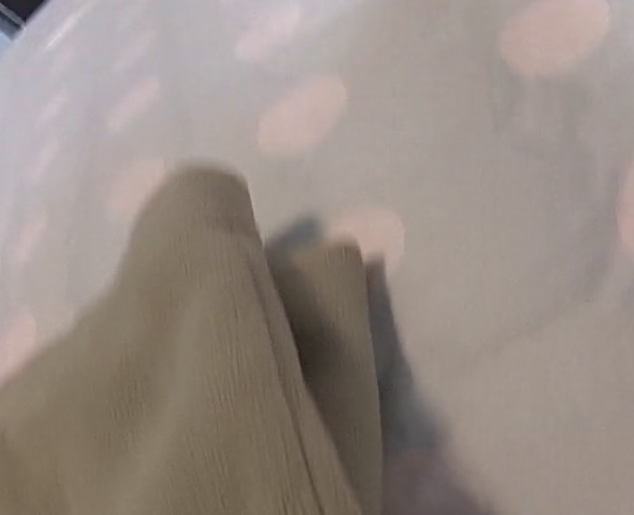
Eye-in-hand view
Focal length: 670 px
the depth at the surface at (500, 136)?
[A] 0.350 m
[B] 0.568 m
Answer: A
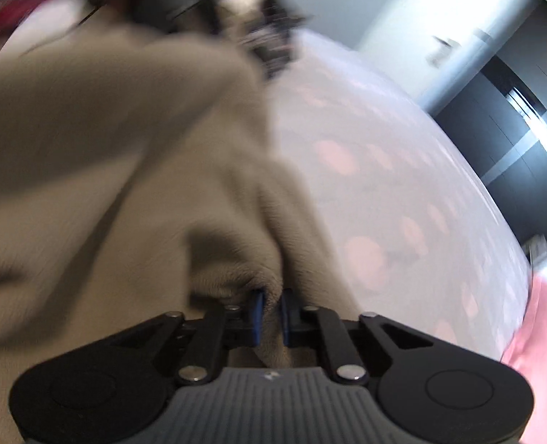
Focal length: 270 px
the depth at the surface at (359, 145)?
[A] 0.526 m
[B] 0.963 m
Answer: A
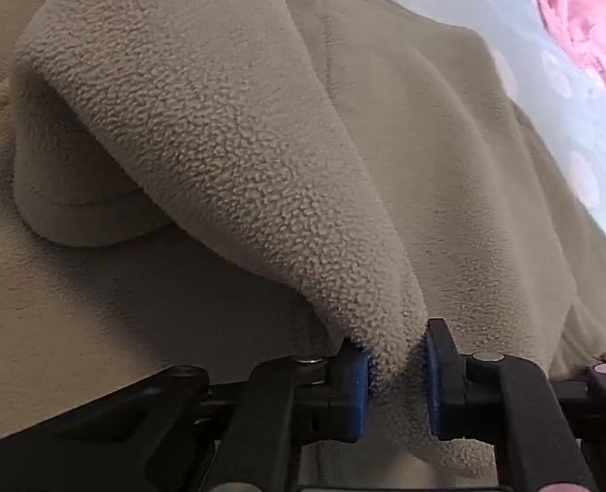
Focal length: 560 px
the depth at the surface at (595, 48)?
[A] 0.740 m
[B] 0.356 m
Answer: A
